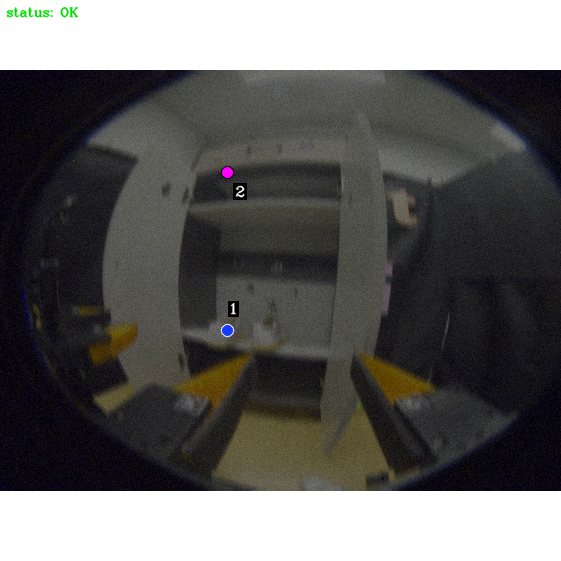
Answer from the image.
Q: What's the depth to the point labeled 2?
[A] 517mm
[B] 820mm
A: [A]
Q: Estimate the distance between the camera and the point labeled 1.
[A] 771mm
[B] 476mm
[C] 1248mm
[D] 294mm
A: [B]
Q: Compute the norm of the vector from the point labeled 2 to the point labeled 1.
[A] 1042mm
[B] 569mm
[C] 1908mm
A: [B]
